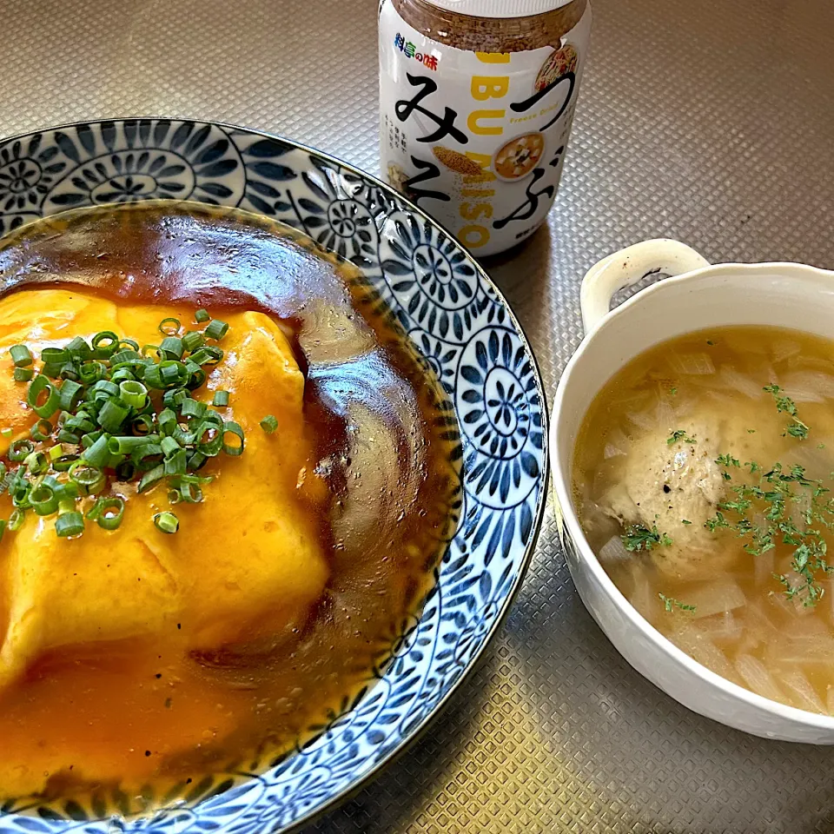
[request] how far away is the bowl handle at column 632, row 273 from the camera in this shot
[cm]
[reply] about 38.0 cm
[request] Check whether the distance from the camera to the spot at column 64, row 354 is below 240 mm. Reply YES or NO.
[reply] NO
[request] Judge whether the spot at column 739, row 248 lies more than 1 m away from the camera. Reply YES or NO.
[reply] NO
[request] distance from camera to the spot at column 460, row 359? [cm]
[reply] about 41.9 cm
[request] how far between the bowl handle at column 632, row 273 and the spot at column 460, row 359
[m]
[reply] about 0.067 m
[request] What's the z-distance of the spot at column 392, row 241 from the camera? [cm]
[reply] about 43.2 cm
